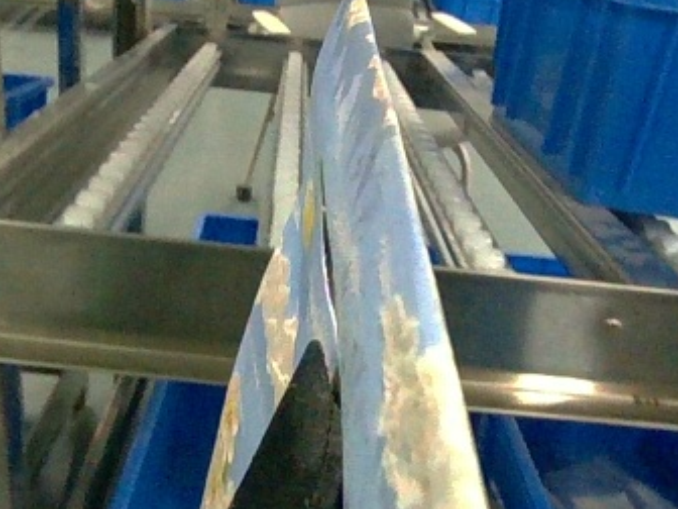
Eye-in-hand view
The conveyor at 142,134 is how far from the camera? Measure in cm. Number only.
86.6
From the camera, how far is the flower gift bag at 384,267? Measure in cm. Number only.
8.3
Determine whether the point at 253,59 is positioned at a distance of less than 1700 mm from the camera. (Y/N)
Y
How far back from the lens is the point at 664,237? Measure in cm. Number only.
70.0
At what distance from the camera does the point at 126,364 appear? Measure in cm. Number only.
55.3
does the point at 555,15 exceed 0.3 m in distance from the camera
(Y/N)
Y
